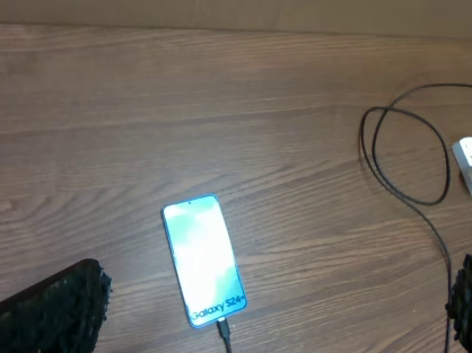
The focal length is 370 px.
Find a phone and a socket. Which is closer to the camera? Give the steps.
Phone: at (203, 258), depth ≈ 48.1 cm
Socket: at (470, 153), depth ≈ 70.6 cm
Compare the depths: 48.1 < 70.6
Closer: phone
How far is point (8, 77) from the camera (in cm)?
48.0
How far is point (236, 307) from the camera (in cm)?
47.2
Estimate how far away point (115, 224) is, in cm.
46.3
